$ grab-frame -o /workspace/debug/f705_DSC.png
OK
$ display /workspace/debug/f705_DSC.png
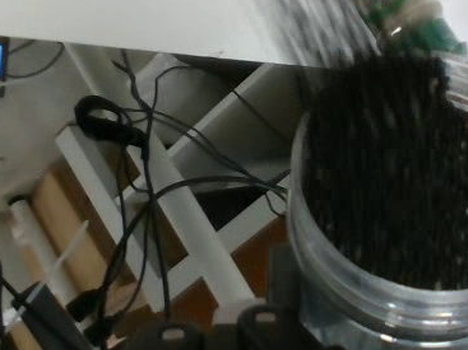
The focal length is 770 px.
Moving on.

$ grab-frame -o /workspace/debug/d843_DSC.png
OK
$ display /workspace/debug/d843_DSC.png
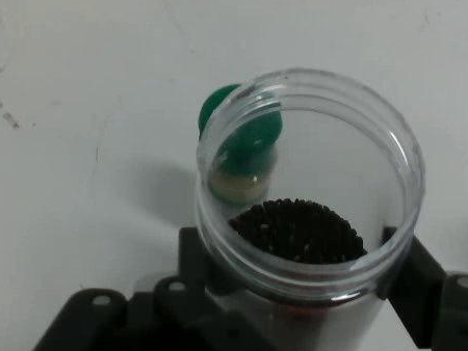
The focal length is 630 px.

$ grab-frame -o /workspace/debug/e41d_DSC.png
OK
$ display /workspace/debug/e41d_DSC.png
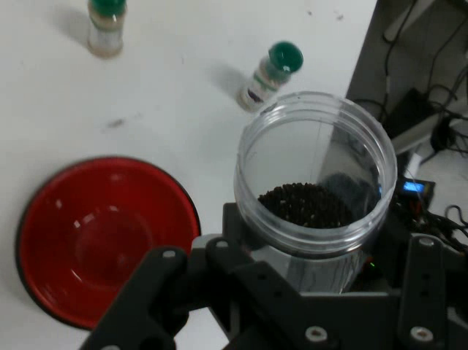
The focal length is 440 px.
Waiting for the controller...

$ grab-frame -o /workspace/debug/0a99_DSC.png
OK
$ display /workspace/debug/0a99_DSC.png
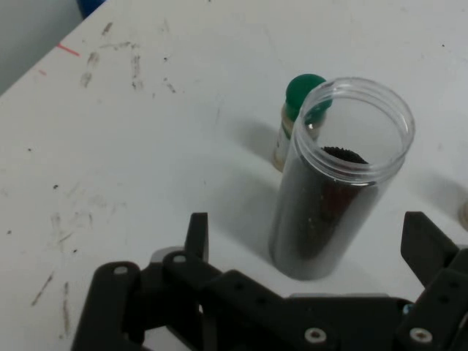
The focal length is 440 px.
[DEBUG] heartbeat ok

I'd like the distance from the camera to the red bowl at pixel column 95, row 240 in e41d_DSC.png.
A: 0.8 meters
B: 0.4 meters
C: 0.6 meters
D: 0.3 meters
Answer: B
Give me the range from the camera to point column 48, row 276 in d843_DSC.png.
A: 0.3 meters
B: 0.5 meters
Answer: A
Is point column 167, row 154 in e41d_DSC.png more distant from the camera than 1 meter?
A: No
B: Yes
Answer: A
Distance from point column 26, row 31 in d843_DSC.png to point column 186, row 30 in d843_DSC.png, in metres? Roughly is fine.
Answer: 0.1 meters
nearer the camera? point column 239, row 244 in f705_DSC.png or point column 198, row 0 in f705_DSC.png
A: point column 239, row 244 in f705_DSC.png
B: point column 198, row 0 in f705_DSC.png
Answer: B
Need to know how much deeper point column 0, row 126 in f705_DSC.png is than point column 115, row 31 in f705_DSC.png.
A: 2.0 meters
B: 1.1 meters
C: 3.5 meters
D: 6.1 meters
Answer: B
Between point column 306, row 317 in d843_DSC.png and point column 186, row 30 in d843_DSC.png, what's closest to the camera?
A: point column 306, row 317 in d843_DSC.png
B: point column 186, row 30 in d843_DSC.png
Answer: A
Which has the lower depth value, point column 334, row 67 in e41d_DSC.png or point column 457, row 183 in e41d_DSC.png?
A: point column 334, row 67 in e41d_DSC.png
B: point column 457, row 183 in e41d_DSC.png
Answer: A
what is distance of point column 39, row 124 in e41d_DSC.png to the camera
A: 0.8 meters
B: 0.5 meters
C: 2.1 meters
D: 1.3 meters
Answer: B
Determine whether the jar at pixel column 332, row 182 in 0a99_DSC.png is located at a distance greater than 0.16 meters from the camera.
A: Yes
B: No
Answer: A
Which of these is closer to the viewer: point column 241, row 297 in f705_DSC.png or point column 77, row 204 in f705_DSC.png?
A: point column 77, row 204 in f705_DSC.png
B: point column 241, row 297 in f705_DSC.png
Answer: B
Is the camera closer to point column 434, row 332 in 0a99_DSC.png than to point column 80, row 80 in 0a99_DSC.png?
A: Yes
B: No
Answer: A
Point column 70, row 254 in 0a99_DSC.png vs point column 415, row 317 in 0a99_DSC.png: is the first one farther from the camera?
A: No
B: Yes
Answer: B
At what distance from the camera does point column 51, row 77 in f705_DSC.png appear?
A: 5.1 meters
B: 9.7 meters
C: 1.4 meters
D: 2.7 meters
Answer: C
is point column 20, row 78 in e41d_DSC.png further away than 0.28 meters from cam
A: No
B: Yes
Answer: B
